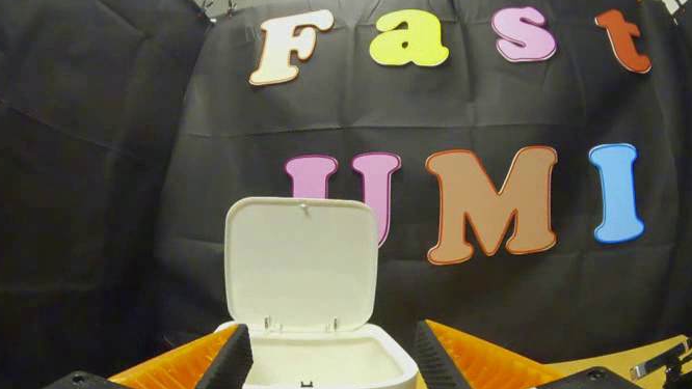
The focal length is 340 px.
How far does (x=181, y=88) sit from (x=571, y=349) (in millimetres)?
1539

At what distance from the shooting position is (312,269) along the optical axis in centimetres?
41.2

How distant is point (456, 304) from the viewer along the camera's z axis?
0.770 m

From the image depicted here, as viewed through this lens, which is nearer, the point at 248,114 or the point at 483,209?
the point at 483,209

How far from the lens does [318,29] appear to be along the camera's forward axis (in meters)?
0.979

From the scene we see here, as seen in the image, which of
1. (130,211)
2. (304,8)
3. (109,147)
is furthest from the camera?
(304,8)

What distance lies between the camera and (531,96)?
74.5 cm

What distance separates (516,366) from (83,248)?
0.830 meters

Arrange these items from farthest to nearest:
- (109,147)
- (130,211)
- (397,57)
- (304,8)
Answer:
(304,8), (397,57), (130,211), (109,147)

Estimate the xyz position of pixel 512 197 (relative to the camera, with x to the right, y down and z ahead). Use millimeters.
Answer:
(412, 15, 740)

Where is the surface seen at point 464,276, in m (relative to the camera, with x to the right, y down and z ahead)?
(0.298, 0.238, 0.767)

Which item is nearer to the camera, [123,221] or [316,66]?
[123,221]

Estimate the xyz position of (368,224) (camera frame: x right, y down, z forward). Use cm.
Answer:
(2.9, 4.5, 42.2)

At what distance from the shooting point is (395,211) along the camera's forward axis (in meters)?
0.816

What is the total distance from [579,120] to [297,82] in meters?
0.828

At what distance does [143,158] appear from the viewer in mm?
814

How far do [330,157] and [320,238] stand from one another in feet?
1.615

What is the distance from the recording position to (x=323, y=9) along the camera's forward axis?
1005 millimetres

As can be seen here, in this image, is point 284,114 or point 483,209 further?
point 284,114

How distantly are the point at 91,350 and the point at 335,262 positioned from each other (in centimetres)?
71.4

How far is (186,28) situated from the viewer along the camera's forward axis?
932mm

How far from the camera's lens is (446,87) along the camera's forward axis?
82.0 centimetres

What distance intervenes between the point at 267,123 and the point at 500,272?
80.0 centimetres
